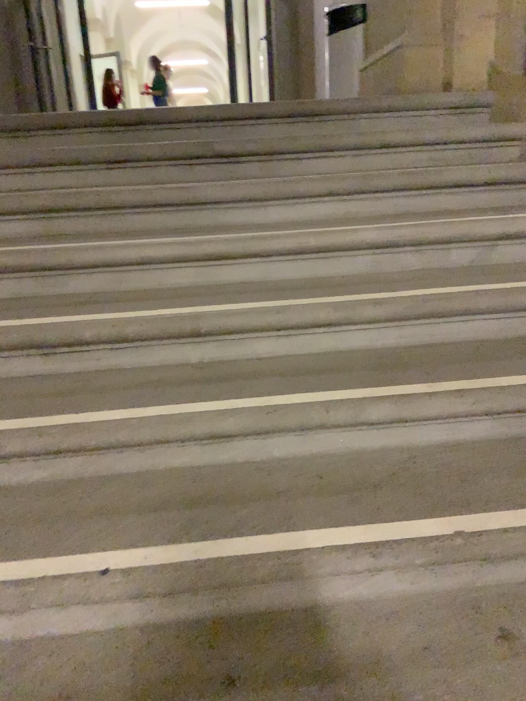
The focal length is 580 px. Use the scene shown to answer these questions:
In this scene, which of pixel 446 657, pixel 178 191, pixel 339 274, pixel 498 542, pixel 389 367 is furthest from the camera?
pixel 178 191

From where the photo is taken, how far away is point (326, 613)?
3.71 ft

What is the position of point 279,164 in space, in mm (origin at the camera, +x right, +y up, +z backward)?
(69, 702, -2293)

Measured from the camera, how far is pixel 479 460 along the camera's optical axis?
4.40 ft

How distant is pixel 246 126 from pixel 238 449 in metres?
1.62

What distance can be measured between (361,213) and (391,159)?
0.44 m

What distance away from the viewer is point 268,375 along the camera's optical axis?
1542 millimetres

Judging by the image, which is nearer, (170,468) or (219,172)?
(170,468)

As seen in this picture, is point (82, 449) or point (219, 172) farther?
point (219, 172)

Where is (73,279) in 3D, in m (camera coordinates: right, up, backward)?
(-0.58, 0.20, -1.81)

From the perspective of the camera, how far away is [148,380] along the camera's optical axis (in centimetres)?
152

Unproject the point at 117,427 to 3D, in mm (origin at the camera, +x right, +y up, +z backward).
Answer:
(-324, -190, -1310)

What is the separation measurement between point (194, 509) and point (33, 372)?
640mm

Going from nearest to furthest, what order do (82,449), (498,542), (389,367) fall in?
(498,542) < (82,449) < (389,367)

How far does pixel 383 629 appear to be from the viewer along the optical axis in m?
1.09

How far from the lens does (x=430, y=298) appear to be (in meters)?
1.66

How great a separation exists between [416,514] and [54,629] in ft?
2.40

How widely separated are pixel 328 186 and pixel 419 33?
1126mm

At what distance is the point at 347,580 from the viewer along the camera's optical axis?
1.14 meters

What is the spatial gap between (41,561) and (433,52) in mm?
2689

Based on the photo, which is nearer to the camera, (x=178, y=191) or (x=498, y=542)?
(x=498, y=542)

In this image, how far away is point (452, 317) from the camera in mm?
1671

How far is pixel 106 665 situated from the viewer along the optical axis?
104 cm
